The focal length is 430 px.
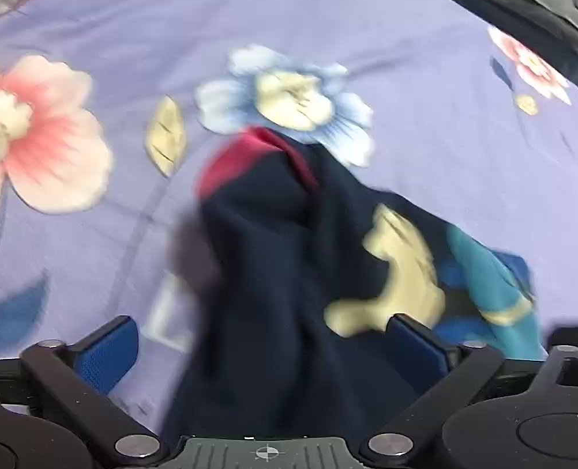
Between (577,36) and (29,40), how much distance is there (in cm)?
96.7

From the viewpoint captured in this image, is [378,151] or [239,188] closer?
[239,188]

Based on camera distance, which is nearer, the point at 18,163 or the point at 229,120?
the point at 18,163

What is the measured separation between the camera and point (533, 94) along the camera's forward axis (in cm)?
53.2

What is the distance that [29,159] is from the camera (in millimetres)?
258

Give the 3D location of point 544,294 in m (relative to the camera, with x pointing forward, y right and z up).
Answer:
(0.346, 0.237, -0.057)

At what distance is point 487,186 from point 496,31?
15.15 inches

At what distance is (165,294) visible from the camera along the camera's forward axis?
0.25 meters

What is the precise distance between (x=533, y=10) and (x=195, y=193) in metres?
0.84

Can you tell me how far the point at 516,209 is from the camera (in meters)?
0.39

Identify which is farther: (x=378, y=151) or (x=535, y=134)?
(x=535, y=134)

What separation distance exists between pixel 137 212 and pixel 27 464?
0.24m

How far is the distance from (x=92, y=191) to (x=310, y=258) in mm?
151

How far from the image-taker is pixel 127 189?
27.7 centimetres

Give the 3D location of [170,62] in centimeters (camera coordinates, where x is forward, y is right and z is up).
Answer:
(34.7, -10.3, 15.2)

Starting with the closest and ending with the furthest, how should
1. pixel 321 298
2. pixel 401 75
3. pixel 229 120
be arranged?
pixel 321 298, pixel 229 120, pixel 401 75

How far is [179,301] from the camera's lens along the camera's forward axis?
249mm

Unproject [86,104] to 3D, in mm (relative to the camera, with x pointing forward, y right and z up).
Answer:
(297, -157, 101)

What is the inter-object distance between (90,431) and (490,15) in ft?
3.34

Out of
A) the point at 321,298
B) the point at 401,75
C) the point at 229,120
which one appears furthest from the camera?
the point at 401,75

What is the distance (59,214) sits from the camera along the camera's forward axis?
0.814 ft

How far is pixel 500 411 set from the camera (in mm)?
64

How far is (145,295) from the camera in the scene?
0.24 m
